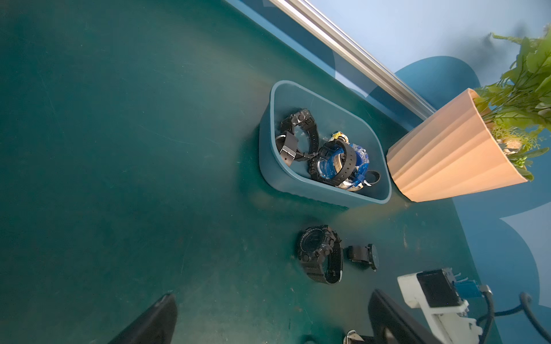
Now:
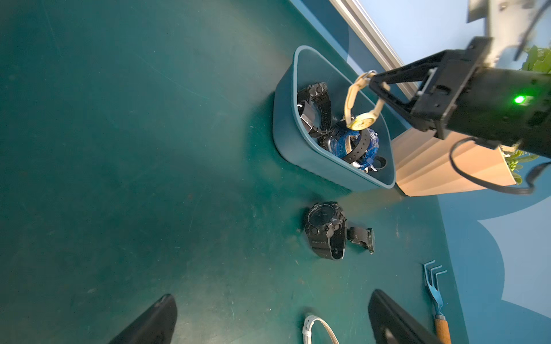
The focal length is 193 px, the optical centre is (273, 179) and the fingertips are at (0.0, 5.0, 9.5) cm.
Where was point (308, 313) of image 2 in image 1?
[307, 341]
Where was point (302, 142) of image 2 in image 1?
[283, 173]
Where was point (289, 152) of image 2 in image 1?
[275, 182]
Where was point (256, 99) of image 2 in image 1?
[242, 135]
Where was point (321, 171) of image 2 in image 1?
[311, 195]
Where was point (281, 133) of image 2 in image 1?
[265, 166]
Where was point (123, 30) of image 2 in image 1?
[116, 99]
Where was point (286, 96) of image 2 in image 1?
[266, 132]
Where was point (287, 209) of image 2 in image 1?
[279, 237]
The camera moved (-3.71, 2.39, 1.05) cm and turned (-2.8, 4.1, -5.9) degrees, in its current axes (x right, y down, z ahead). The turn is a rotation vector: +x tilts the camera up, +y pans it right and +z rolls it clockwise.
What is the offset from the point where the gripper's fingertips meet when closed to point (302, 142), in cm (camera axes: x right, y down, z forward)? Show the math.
Match in image 1: (283, 173)
Lens distortion: small
Without the rotation = (283, 173) rotated by (2.8, -4.1, 5.9) degrees = (270, 164)
Parallax in x = 270 - 302 = -32 px
Pixels from centre = 270 - 273 = -3 px
Depth = (focal length * move right - pixels from centre * move ahead) / parallax = (193 * (-3.71) - (-3) * 1.05) / (-32) = (-716.03 - (-3.15)) / (-32) = -712.88 / (-32) = 22.3 cm
Right of the camera ≈ 3.5 cm
Down from the camera ≈ -4.1 cm
From the fingertips = (right, down, depth) - fingertips = (3.5, -4.1, 22.3) - (0.0, 5.0, 9.5) = (3.5, -9.1, 12.8) cm
Between the fingers? no
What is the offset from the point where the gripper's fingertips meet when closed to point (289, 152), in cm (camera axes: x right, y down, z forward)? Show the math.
Match in image 1: (275, 182)
Lens distortion: small
Without the rotation = (275, 182) rotated by (2.8, -4.1, 5.9) degrees = (261, 172)
Parallax in x = 261 - 289 = -28 px
Pixels from centre = 261 - 273 = -12 px
Depth = (focal length * move right - pixels from centre * move ahead) / parallax = (193 * (-3.71) - (-12) * 1.05) / (-28) = (-716.03 - (-12.6)) / (-28) = -703.43 / (-28) = 25.1 cm
Right of the camera ≈ 2.2 cm
Down from the camera ≈ -3.3 cm
From the fingertips = (right, down, depth) - fingertips = (2.2, -3.3, 25.1) - (0.0, 5.0, 9.5) = (2.2, -8.3, 15.6) cm
Between the fingers? no
